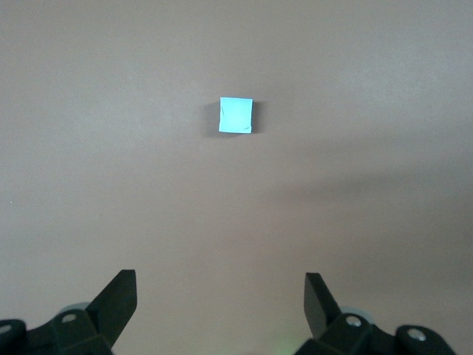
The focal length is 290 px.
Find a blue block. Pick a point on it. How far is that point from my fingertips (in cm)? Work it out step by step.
Where the fingertips would meet: pixel (220, 289), depth ~ 16.4 cm
Blue block: pixel (235, 110), depth ~ 54.1 cm
Ahead = object depth - fingertip depth = 54.1 - 16.4 = 37.7 cm
Right of the fingertips ~ 0.4 cm
Down from the fingertips ~ -19.5 cm
Total distance = sqrt(ahead**2 + right**2 + down**2) = sqrt(37.7**2 + 0.4**2 + (-19.5)**2) = 42.4 cm
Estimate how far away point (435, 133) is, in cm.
58.0
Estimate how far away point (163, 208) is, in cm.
61.3
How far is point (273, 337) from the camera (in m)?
0.66
